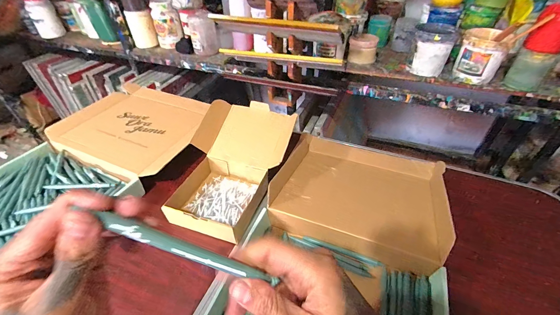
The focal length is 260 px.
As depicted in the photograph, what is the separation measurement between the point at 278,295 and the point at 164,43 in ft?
3.555

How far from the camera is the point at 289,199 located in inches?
20.43

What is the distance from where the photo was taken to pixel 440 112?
146.4 centimetres

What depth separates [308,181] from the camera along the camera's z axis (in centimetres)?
57.1

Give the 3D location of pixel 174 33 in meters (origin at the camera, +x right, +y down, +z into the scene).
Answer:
(-0.401, -0.472, 1.001)

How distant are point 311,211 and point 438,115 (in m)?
1.318

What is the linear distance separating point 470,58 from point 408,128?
2.707 feet

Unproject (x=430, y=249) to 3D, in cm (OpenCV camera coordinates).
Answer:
(24.5, 15.0, 43.0)

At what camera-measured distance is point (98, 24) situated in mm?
1023

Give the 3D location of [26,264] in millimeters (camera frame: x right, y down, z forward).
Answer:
(-158, 67, 164)

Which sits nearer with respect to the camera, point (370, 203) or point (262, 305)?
point (262, 305)

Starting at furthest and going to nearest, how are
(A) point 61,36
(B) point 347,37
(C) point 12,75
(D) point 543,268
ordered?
(C) point 12,75 → (A) point 61,36 → (B) point 347,37 → (D) point 543,268

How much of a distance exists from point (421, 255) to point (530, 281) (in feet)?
0.823

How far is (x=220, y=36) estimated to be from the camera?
3.253ft

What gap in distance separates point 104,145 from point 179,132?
17.3 cm

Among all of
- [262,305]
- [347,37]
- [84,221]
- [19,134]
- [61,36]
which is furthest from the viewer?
[19,134]

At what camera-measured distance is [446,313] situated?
35.7 cm

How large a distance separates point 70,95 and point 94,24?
35.9cm

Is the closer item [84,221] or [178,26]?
[84,221]

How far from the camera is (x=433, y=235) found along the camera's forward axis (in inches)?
17.88

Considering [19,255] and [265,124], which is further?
[265,124]

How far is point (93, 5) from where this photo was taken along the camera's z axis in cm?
96.2

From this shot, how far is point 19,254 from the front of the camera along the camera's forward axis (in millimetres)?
159
